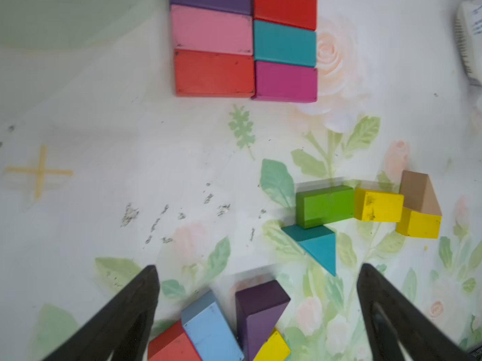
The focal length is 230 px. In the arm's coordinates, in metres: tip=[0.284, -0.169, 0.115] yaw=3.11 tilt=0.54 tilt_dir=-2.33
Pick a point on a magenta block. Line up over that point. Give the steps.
Magenta block: pixel (285, 82)
Going straight down, the gripper lands at: (214, 203)
Error right in the picture ≈ 0.060 m
Error up in the picture ≈ 0.095 m
Picture right, in the arm's axes = (cos(yaw), sin(yaw)) = (cos(3.11), sin(3.11)) = (-1.000, 0.032)
Picture up, in the arm's axes = (-sin(yaw), cos(yaw)) = (-0.032, -1.000)
Move = error right × picture right + error up × picture up = 0.060 × (-1.000, 0.032) + 0.095 × (-0.032, -1.000) = (-0.063, -0.093) m
Target = tip + move = (0.284, -0.169) + (-0.063, -0.093) = (0.221, -0.262) m
Length of the move = √((-0.063)² + (-0.093)²) = 0.112 m
Lined up before moving (within 0.02 m)? 0.112 ≥ 0.02, so no
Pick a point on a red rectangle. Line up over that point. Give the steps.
Red rectangle: pixel (283, 5)
Going straight down, the gripper lands at: (214, 203)
Error right in the picture ≈ 0.059 m
Error up in the picture ≈ 0.155 m
Picture right, in the arm's axes = (cos(yaw), sin(yaw)) = (cos(3.11), sin(3.11)) = (-1.000, 0.032)
Picture up, in the arm's axes = (-sin(yaw), cos(yaw)) = (-0.032, -1.000)
Move = error right × picture right + error up × picture up = 0.059 × (-1.000, 0.032) + 0.155 × (-0.032, -1.000) = (-0.064, -0.153) m
Target = tip + move = (0.284, -0.169) + (-0.064, -0.153) = (0.220, -0.322) m
Length of the move = √((-0.064)² + (-0.153)²) = 0.166 m
Lined up before moving (within 0.02 m)? 0.166 ≥ 0.02, so no
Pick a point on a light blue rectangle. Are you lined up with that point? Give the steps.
Light blue rectangle: pixel (285, 44)
Going straight down, the gripper lands at: (214, 203)
Error right in the picture ≈ 0.060 m
Error up in the picture ≈ 0.125 m
Picture right, in the arm's axes = (cos(yaw), sin(yaw)) = (cos(3.11), sin(3.11)) = (-1.000, 0.032)
Picture up, in the arm's axes = (-sin(yaw), cos(yaw)) = (-0.032, -1.000)
Move = error right × picture right + error up × picture up = 0.060 × (-1.000, 0.032) + 0.125 × (-0.032, -1.000) = (-0.064, -0.123) m
Target = tip + move = (0.284, -0.169) + (-0.064, -0.123) = (0.220, -0.292) m
Length of the move = √((-0.064)² + (-0.123)²) = 0.139 m
Lined up (within 0.02 m)? 0.139 ≥ 0.02, so no
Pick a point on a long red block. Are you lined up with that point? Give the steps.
Long red block: pixel (210, 74)
Going straight down, the gripper lands at: (214, 203)
Error right in the picture ≈ -0.004 m
Error up in the picture ≈ 0.096 m
Picture right, in the arm's axes = (cos(yaw), sin(yaw)) = (cos(3.11), sin(3.11)) = (-1.000, 0.032)
Picture up, in the arm's axes = (-sin(yaw), cos(yaw)) = (-0.032, -1.000)
Move = error right × picture right + error up × picture up = -0.004 × (-1.000, 0.032) + 0.096 × (-0.032, -1.000) = (0.001, -0.096) m
Target = tip + move = (0.284, -0.169) + (0.001, -0.096) = (0.285, -0.265) m
Length of the move = √(0.001² + (-0.096)²) = 0.096 m
Lined up (within 0.02 m)? 0.096 ≥ 0.02, so no
